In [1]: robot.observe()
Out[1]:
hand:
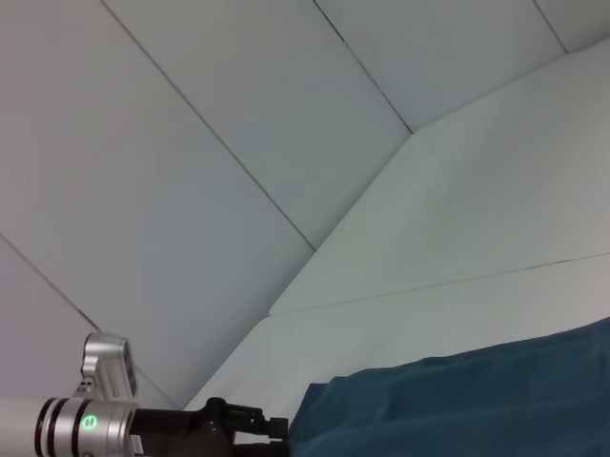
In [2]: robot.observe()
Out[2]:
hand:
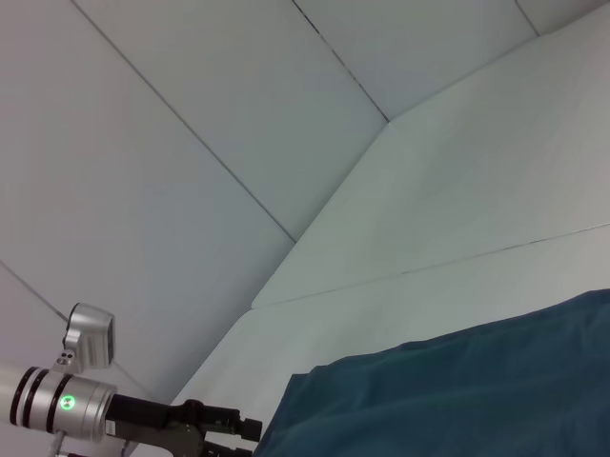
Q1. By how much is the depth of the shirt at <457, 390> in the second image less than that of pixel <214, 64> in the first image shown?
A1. 661 mm.

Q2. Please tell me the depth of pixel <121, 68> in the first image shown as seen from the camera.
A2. 1018 mm.

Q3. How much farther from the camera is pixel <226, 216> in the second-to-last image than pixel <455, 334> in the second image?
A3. 561 mm.

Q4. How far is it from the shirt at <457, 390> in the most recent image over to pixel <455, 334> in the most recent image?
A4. 70 mm.

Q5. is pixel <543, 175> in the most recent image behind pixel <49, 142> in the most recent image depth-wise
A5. No.

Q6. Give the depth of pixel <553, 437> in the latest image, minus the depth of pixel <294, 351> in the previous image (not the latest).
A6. -446 mm.

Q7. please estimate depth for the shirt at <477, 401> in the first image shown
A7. 457 mm.

